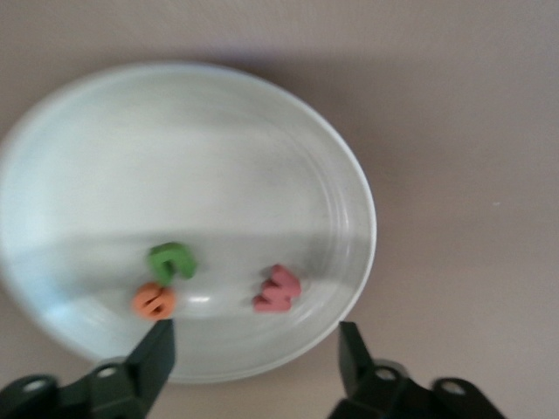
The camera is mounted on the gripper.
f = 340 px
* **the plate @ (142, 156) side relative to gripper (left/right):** left
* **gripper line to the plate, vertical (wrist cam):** up 8.6 centimetres
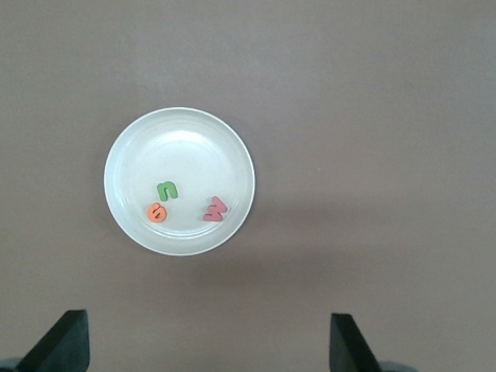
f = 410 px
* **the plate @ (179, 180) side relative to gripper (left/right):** left
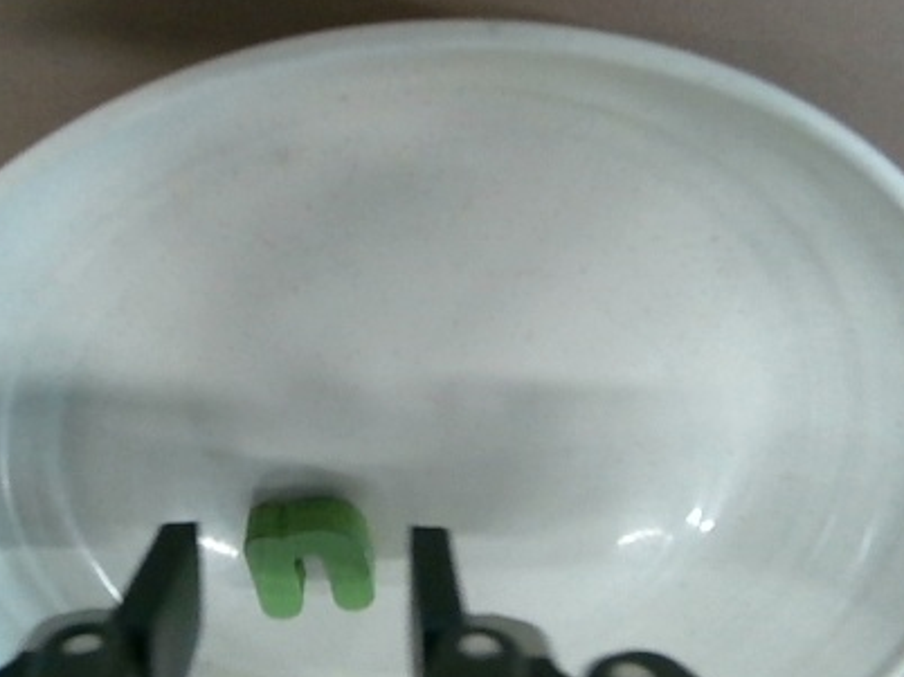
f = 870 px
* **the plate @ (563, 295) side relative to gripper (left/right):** right
